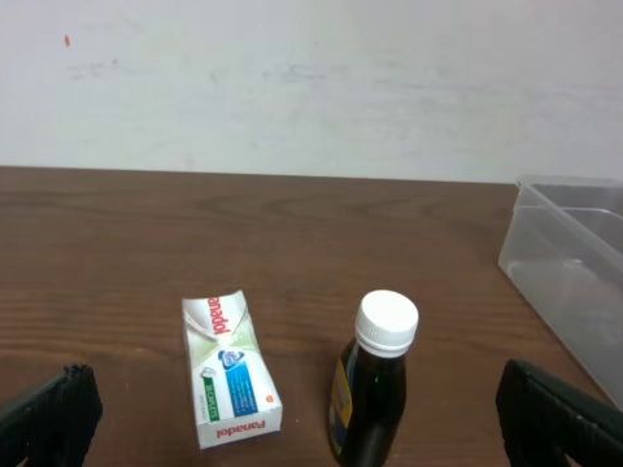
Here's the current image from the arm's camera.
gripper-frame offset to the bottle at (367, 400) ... right: 1.7 inches / down: 4.0 inches / forward: 3.5 inches
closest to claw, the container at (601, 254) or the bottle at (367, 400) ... the bottle
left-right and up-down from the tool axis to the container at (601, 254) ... right: 9.1 inches / down: 3.0 inches
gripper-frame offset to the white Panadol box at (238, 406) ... left: 1.2 inches / down: 5.0 inches / forward: 4.2 inches
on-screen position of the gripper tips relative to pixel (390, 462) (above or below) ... above
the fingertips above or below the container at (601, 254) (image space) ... below
